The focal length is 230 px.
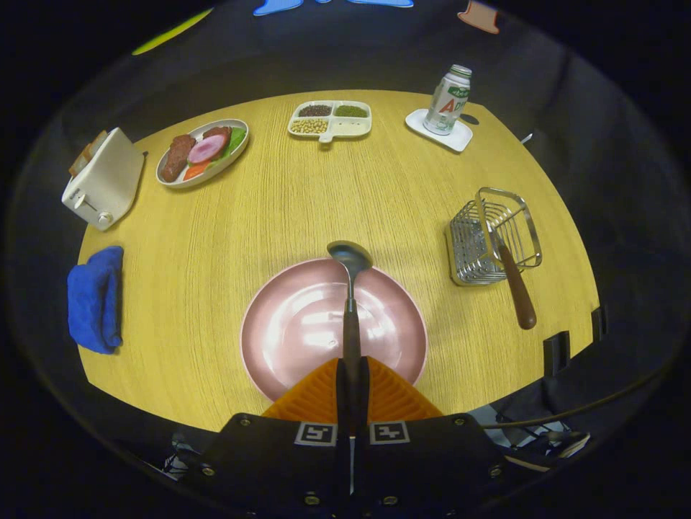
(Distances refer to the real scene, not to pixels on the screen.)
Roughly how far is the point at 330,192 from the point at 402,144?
195 millimetres

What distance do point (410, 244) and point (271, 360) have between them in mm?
237

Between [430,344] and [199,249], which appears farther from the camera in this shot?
[199,249]

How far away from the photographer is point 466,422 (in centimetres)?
5.7

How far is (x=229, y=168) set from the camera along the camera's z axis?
33.0 cm

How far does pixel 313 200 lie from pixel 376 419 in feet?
0.985

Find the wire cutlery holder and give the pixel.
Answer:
(489,241)

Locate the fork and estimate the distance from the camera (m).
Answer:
(517, 288), 0.137 m

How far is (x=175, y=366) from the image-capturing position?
20.9 centimetres

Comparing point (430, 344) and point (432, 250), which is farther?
point (432, 250)

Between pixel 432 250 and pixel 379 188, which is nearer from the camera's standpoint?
pixel 432 250

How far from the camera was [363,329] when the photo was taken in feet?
0.801

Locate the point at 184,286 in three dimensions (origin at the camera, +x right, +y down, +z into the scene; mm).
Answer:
(-216, 40, 252)

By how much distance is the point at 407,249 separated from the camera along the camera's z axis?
0.959 feet

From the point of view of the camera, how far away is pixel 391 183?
333 millimetres

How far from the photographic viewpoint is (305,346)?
0.768 feet

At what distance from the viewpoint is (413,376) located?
0.682 feet

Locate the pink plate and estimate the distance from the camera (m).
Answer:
[292, 324], 0.241 m

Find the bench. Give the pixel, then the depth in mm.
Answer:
(263, 209), 303 mm

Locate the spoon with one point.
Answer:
[350,288]

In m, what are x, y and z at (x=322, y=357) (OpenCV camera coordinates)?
(-0.026, 0.122, 0.231)

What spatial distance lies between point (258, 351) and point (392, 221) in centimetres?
25.0
